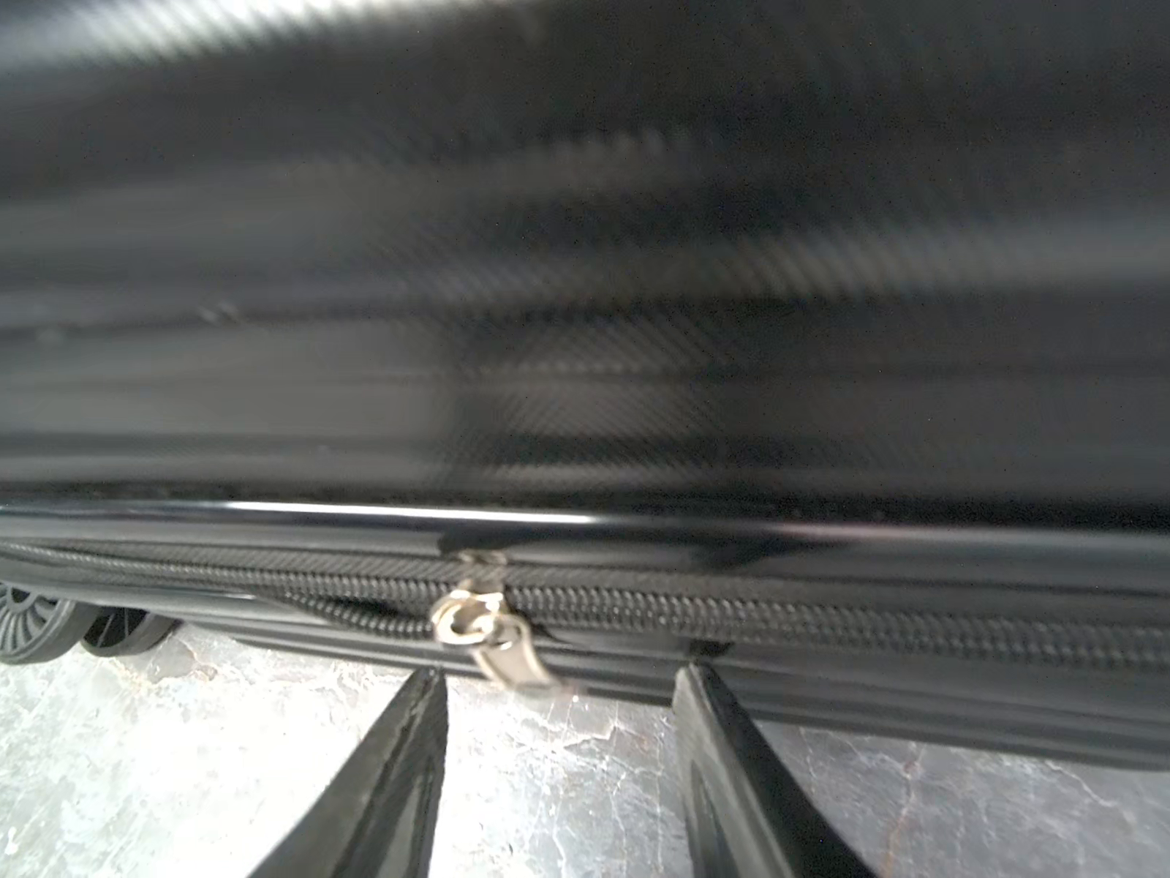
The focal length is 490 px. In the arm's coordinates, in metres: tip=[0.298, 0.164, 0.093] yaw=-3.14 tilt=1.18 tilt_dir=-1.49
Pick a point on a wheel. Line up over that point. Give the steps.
Wheel: at (29, 623)
Where the gripper would land: (608, 777)
Offset right in the image: about -0.186 m
Offset up in the image: about 0.034 m
Image right, in the arm's axes = (cos(yaw), sin(yaw)) = (cos(-3.14), sin(-3.14)) = (-1.000, -0.002)
Image up, in the arm's axes = (-sin(yaw), cos(yaw)) = (0.002, -1.000)
Move = offset right * image right + offset up * image up = -0.186 * (-1.000, -0.002) + 0.034 * (0.002, -1.000) = (0.186, -0.034) m
Target = tip + move = (0.298, 0.164) + (0.186, -0.034) = (0.484, 0.130) m
Distance to move = sqrt(0.186^2 + (-0.034)^2) = 0.189 m
Lined up to begin with (within 0.02 m)? 0.189 >= 0.02, so no
